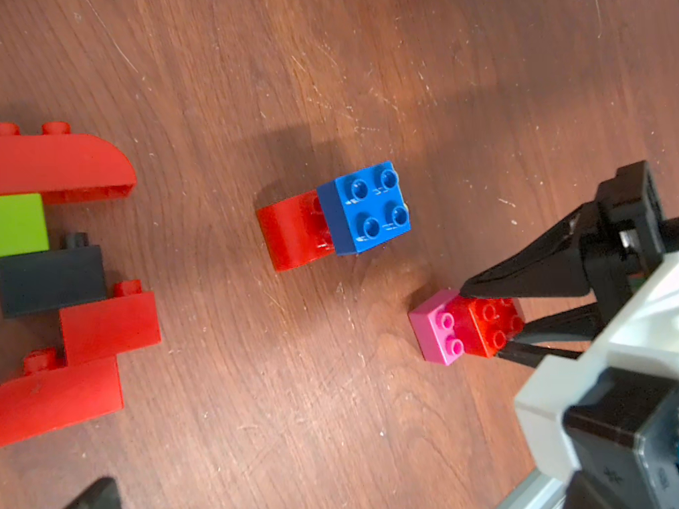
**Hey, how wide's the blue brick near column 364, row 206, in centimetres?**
3.6 centimetres

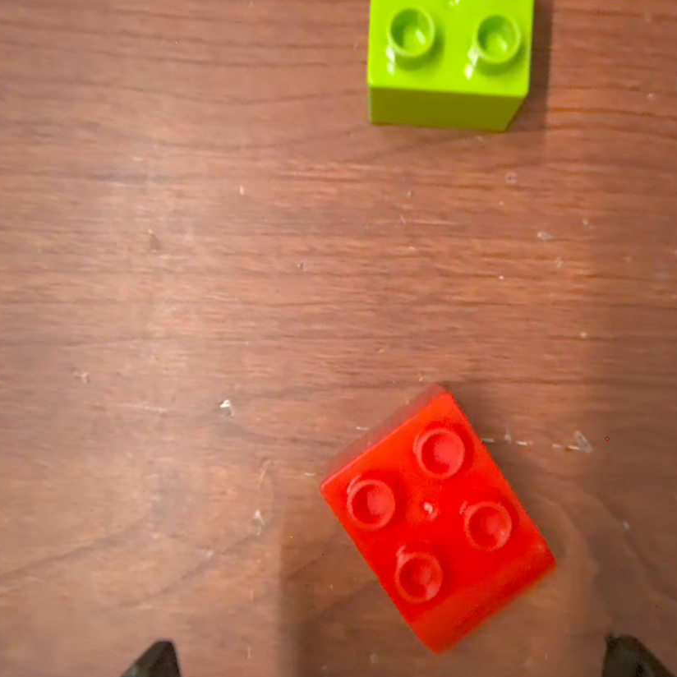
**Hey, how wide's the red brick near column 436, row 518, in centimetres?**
3.1 centimetres

